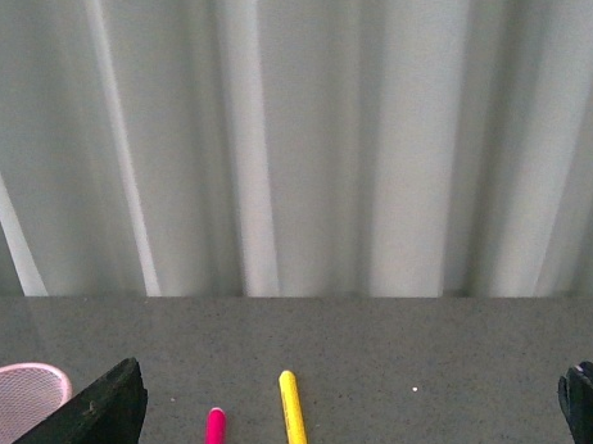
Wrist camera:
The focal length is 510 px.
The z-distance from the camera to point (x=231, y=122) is 57 cm.
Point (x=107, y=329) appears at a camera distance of 60 cm.
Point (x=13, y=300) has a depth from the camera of 65 cm.
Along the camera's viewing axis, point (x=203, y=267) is 67 cm out.
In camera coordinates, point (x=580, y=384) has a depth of 9 cm.
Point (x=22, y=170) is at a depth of 59 cm.
